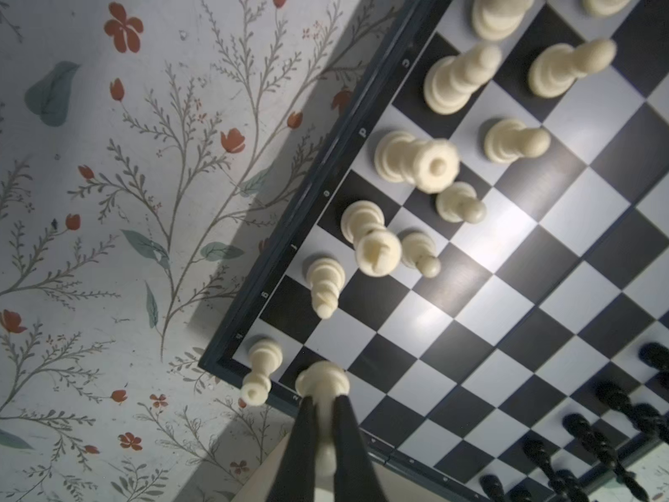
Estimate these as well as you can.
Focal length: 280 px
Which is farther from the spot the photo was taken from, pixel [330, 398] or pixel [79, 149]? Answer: Pixel [79, 149].
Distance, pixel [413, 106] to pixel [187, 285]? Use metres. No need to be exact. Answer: 0.14 metres.
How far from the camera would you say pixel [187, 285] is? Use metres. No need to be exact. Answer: 0.16 metres.
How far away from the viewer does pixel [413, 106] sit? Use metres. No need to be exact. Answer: 0.11 metres.
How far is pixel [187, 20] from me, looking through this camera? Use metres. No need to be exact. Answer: 0.12 metres.
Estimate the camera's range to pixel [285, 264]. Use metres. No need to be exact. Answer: 0.13 metres.
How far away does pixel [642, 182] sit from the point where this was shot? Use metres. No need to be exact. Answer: 0.12 metres.
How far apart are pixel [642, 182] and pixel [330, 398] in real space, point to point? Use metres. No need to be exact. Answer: 0.15 metres.
